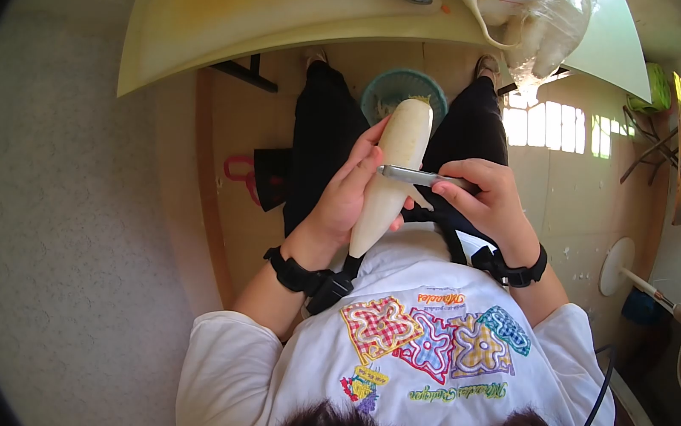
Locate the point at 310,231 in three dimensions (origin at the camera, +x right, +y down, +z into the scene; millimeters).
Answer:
(-34, 21, 295)

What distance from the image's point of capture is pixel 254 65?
78.9 centimetres

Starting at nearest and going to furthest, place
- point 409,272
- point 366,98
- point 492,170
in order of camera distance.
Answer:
point 492,170, point 409,272, point 366,98

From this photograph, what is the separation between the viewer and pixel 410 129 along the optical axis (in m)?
0.25

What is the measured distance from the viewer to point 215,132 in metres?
1.07

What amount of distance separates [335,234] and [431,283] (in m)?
0.13

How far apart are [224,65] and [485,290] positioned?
0.76 meters

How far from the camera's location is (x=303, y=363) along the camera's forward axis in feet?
0.64

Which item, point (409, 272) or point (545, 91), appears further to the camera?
point (545, 91)

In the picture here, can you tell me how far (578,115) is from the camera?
31.47 inches

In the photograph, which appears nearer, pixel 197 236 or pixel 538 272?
pixel 538 272

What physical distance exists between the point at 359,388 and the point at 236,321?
174 millimetres

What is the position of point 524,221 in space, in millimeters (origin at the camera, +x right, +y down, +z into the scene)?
(215, 12, 252)

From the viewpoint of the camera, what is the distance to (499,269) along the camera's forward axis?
0.31 meters

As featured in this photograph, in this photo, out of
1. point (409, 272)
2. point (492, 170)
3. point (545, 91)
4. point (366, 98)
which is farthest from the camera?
point (545, 91)

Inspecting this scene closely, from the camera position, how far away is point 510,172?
245 mm

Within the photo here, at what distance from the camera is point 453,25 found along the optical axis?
224 mm

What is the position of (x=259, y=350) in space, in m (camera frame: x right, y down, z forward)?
(-0.091, 0.153, 0.253)

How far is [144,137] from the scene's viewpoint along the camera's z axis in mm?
681

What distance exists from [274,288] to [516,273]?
31.4 centimetres

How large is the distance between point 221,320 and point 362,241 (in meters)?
0.20

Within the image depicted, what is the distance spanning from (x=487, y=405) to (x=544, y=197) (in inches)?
46.22

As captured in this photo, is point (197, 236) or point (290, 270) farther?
point (197, 236)
